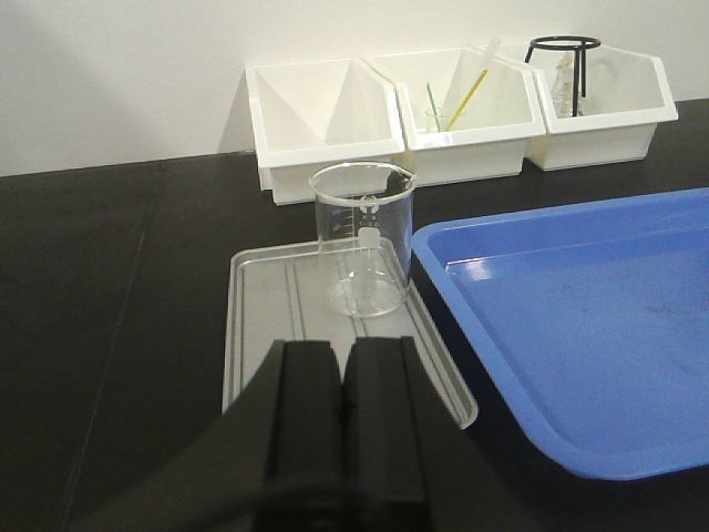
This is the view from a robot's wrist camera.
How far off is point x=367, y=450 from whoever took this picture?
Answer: Roughly 79 mm.
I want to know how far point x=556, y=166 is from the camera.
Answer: The depth is 639 mm.
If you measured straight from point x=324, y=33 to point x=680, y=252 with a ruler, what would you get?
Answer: That's roughly 498 mm.
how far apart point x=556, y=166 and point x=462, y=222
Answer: 240 mm
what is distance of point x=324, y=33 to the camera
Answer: Depth: 727 mm.
